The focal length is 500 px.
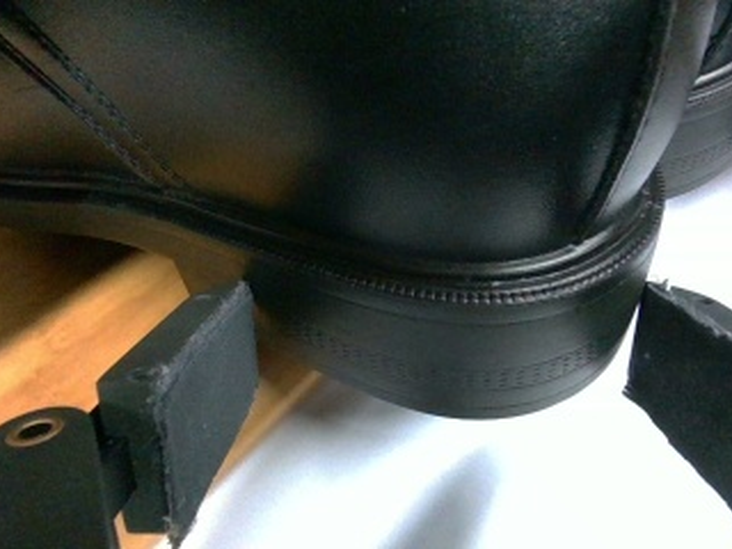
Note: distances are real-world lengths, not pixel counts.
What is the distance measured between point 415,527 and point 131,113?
11.5 centimetres

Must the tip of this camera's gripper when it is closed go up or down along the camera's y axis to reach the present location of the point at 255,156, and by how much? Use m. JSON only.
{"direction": "up", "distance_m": 0.025}

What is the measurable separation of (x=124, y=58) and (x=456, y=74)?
46 mm

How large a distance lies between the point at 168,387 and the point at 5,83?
0.063 meters

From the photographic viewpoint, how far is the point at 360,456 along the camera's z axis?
13.7 centimetres

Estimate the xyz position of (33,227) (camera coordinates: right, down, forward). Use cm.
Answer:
(-7.7, -1.1, 12.0)

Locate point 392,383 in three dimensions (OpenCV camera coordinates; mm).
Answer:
(5, 19, 88)

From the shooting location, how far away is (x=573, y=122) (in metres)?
0.060

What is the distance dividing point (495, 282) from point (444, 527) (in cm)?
8.6

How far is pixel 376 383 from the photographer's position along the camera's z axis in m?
0.090

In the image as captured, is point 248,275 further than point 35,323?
No

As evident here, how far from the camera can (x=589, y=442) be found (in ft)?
0.454

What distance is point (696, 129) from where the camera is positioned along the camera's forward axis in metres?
0.154

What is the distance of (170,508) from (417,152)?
59 mm

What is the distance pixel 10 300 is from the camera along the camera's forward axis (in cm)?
15.8

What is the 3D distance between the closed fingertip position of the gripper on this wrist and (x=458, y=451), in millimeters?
50

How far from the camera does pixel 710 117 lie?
0.152m

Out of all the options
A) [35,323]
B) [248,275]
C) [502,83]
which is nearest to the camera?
[502,83]

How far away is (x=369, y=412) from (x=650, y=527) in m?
0.082

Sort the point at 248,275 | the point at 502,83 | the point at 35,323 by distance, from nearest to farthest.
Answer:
the point at 502,83 < the point at 248,275 < the point at 35,323

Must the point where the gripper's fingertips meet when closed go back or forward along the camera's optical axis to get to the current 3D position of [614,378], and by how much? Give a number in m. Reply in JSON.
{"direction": "forward", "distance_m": 0.033}

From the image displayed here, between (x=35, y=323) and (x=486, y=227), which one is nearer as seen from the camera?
(x=486, y=227)

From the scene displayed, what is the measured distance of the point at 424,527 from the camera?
129 mm

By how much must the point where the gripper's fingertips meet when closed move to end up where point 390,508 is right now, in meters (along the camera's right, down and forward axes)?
(-0.011, 0.055, 0.019)

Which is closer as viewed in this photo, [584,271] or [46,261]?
[584,271]

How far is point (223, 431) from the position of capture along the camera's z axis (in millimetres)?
82

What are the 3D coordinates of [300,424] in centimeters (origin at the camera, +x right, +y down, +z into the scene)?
(-1.8, 4.2, 14.2)
